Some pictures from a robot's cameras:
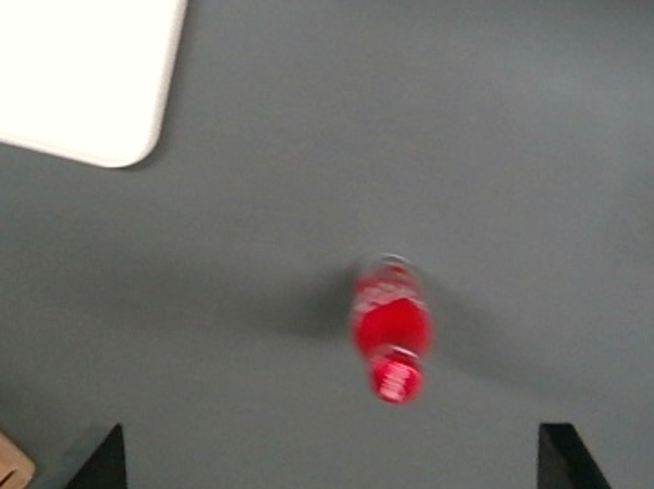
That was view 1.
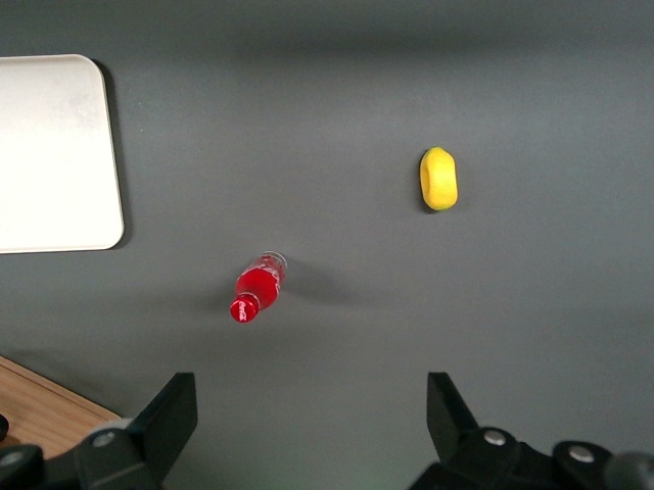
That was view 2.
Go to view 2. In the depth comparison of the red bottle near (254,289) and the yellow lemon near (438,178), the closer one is the red bottle.
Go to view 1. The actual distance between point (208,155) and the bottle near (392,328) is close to 9 inches.
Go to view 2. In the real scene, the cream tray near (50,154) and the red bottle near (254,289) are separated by 15 inches, point to point.
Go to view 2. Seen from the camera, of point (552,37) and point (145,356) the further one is point (145,356).
